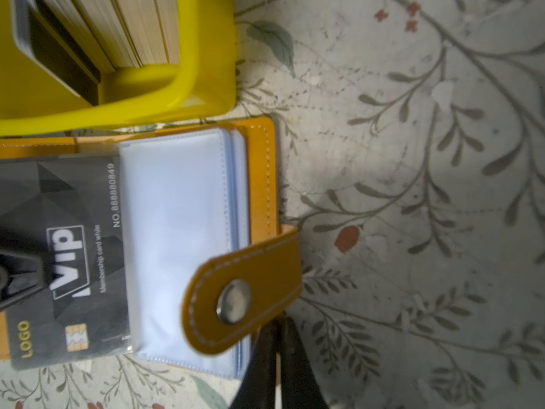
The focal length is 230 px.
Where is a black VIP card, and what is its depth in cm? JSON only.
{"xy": [56, 205], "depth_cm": 10.0}
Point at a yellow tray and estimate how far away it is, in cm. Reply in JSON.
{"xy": [22, 103], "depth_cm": 9.1}
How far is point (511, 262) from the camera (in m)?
0.07
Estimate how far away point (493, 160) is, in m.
0.07
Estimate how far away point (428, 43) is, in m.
0.08
